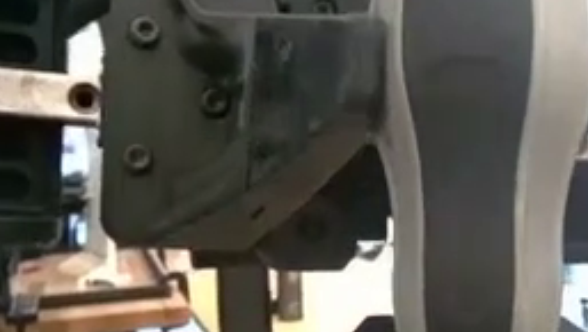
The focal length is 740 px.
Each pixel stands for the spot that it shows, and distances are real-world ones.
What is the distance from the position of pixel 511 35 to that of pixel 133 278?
2049mm

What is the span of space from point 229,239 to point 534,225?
0.254 ft

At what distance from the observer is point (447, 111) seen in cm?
8.1

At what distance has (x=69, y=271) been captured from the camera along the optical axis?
7.220 feet

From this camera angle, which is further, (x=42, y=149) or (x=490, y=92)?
(x=42, y=149)

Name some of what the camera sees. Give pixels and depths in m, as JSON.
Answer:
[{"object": "handle", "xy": [465, 88], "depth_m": 0.080}]

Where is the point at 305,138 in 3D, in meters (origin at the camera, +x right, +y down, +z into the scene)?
(0.002, -0.004, 0.108)

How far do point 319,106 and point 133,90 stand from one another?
5.8cm

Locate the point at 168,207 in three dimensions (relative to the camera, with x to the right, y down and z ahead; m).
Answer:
(-0.023, 0.008, 0.148)

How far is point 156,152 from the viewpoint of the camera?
148 millimetres

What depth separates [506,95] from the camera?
0.079m

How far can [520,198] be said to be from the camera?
8.1 cm

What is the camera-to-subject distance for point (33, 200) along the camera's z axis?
6.51 inches

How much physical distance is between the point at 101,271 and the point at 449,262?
2184mm

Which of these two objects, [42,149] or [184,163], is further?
[42,149]

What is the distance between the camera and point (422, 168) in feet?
0.274

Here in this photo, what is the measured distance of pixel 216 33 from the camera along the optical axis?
14.2cm
